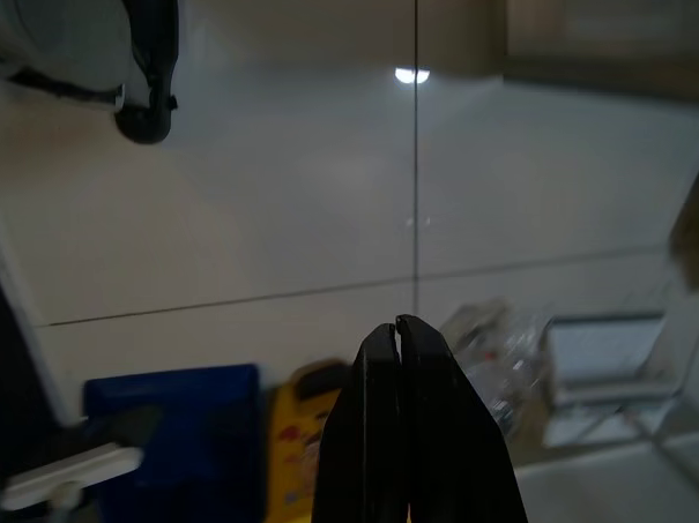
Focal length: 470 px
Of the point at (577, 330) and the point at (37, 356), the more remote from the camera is the point at (577, 330).
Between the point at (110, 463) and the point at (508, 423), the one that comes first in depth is the point at (110, 463).
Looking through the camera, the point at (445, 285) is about seventy-nine centimetres away.
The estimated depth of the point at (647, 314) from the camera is eighty-eight centimetres.
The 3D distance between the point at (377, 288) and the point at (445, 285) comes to twelve centimetres.
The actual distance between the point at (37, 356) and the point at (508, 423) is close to seventy-seven centimetres.
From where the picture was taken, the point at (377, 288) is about seventy-six centimetres away.
